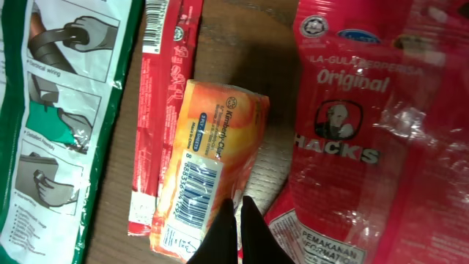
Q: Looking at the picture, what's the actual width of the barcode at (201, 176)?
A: 1.2 centimeters
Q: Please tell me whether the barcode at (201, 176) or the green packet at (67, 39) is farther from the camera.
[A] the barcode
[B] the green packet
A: B
